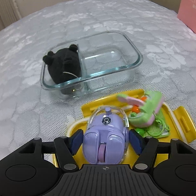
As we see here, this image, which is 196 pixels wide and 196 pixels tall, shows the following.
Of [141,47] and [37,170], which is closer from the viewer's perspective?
[37,170]

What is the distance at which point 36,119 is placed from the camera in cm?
21.8

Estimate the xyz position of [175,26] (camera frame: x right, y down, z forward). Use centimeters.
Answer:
(34.0, -32.6, 38.7)

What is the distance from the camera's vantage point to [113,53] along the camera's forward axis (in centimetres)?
29.6

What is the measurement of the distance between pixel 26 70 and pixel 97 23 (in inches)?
12.35

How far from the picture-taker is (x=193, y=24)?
35.4 cm

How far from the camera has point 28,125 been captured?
212 mm

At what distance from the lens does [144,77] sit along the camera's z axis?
24.2 cm

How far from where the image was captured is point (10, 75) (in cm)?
31.6

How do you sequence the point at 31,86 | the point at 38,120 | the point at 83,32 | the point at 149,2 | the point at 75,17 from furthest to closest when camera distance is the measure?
the point at 149,2, the point at 75,17, the point at 83,32, the point at 31,86, the point at 38,120

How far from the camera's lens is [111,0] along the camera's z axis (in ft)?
2.215

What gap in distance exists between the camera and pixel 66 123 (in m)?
0.207

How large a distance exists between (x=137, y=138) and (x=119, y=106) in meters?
0.097

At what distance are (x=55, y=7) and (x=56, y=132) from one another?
42.54 inches

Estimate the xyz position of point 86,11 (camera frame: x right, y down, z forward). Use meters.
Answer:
(-0.073, -0.478, 0.541)

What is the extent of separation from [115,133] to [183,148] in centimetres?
7.6

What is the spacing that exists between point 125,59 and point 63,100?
0.171 m

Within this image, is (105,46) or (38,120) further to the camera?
(105,46)

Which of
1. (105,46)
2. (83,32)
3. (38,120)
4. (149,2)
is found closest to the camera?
(38,120)

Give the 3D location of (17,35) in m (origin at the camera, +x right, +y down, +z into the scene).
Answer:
(-0.500, -0.386, 0.542)

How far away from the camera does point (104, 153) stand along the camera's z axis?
0.419 feet

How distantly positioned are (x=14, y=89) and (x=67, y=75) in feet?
0.614
